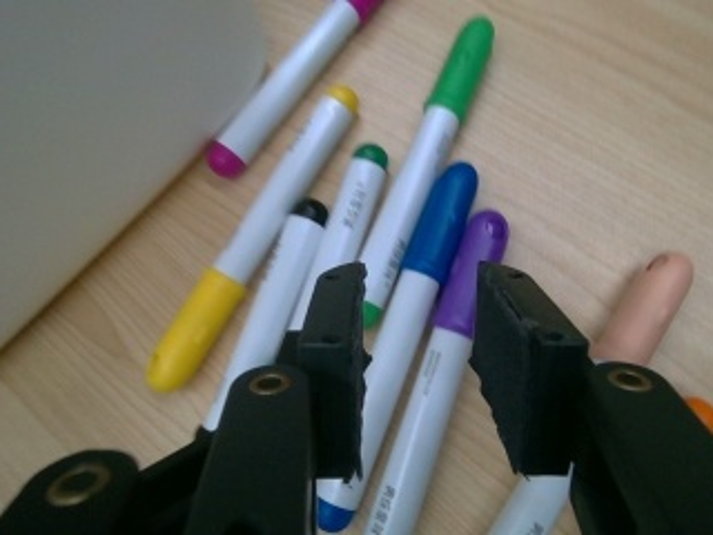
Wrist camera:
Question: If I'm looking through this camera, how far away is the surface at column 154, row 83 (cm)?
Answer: Roughly 15.7 cm

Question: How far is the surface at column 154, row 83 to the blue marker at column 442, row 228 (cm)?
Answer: Roughly 10.6 cm

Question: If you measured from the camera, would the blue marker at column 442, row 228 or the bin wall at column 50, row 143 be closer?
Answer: The bin wall

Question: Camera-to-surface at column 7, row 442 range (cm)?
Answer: Roughly 18.6 cm

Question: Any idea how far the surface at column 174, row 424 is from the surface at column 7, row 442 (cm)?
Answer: Roughly 6.5 cm

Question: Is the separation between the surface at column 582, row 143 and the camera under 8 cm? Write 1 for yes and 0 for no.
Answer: 0

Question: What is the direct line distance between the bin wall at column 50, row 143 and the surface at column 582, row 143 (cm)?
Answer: Roughly 18.5 cm

